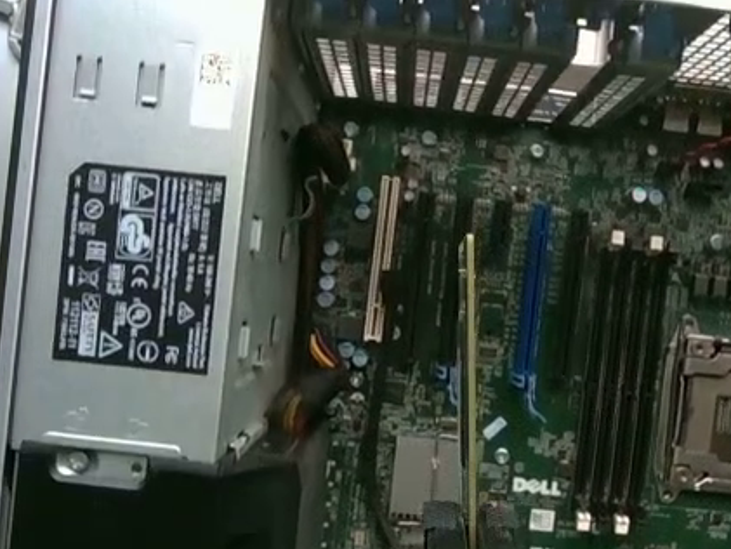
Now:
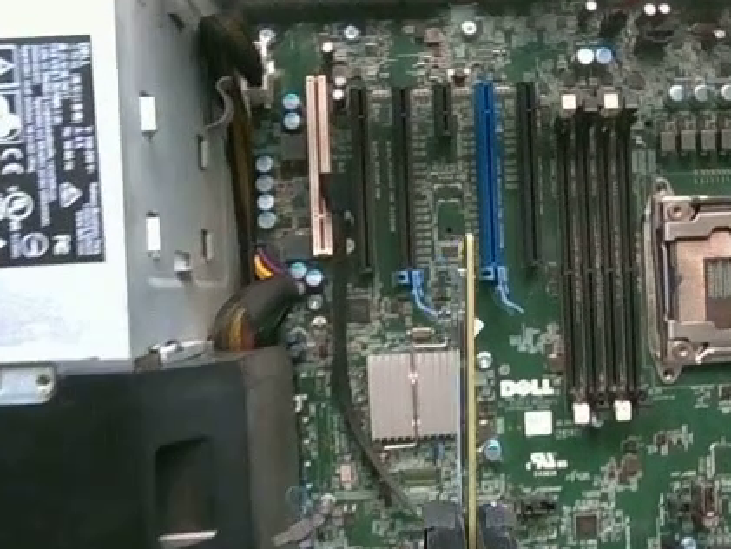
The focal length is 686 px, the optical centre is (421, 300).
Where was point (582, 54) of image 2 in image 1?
[636, 193]
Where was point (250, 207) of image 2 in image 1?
[312, 285]
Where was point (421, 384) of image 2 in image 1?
[441, 470]
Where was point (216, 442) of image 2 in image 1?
[271, 537]
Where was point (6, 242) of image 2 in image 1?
[123, 345]
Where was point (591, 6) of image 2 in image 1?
[652, 150]
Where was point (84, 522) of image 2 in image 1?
out of view
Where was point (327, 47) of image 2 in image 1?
[405, 150]
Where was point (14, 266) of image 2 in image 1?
[128, 367]
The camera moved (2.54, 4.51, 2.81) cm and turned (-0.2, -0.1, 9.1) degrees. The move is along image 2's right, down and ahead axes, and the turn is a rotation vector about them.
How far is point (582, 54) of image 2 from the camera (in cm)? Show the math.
Same point in image 1: (636, 193)
Lens distortion: small
With the camera's turn undone = (636, 193) rotated by (0.2, 0.1, -9.1) degrees = (618, 158)
Parallax in y = 158 − 54 = 104 px
Pixels from centre = 158 − 300 = -142 px
Depth = (focal length × move down − pixels from centre × move ahead) ÷ parallax = (686 × 4.51 − (-142) × 2.81) ÷ 104 = (3093.86 − (-399.02)) ÷ 104 = 3492.88 ÷ 104 = 33.6 cm
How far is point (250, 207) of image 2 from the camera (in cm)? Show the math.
Same point in image 1: (312, 285)
Lens distortion: small
With the camera's turn undone = (312, 285) rotated by (0.2, 0.1, -9.1) degrees = (312, 300)
Parallax in y = 300 − 207 = 93 px
Pixels from centre = 300 − 300 = 0 px
Depth = (focal length × move down − pixels from centre × move ahead) ÷ parallax = (686 × 4.51 − 0 × 2.81) ÷ 93 = (3093.86 − 0) ÷ 93 = 3093.86 ÷ 93 = 33.3 cm
